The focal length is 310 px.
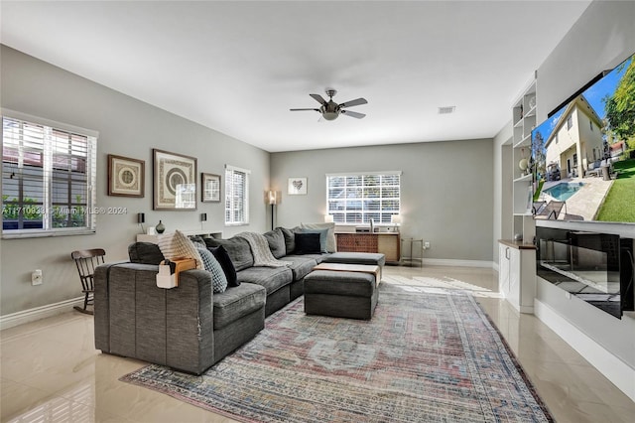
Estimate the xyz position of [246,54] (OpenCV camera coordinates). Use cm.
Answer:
(-74, -164, 321)

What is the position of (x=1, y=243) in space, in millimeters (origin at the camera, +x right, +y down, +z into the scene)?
(-3139, 320, 3053)

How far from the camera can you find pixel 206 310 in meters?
2.20

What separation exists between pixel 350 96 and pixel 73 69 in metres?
3.38

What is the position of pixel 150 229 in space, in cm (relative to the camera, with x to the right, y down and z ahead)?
(-248, 27, 456)

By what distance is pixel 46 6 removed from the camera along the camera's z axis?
2477 millimetres

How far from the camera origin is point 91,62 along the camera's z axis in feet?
11.0

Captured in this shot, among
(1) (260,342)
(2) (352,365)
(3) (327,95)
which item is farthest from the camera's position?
(3) (327,95)

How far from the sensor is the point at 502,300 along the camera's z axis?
4.12 m

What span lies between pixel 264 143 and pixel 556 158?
5779 mm

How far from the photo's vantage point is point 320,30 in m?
2.79

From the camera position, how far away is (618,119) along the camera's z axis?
1.90 metres

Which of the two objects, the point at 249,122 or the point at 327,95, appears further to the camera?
the point at 249,122

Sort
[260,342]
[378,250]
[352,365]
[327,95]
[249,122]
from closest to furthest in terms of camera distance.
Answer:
[352,365] < [260,342] < [327,95] < [249,122] < [378,250]

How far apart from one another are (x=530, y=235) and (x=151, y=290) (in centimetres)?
414

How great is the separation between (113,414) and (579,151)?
362 cm

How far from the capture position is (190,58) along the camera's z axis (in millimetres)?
3283

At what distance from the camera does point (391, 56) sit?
323 cm

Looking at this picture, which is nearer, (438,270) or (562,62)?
(562,62)

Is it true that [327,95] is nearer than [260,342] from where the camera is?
No

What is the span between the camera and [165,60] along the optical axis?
3320 mm

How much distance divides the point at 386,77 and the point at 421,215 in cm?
412

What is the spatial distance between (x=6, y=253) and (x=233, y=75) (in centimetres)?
301
